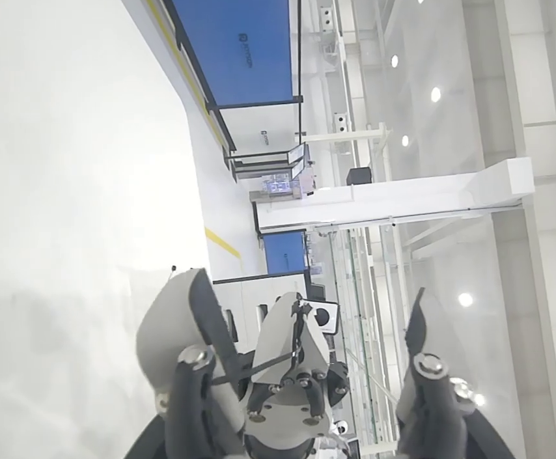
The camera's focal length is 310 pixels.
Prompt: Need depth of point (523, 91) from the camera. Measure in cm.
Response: roughly 283.8cm

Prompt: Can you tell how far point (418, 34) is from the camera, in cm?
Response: roughly 470.4cm

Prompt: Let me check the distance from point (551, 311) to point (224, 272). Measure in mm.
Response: roughly 3102mm

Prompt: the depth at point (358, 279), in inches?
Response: roughly 204.0in

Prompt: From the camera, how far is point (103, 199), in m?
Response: roughly 0.338m

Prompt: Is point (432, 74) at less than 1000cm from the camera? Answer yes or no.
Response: yes

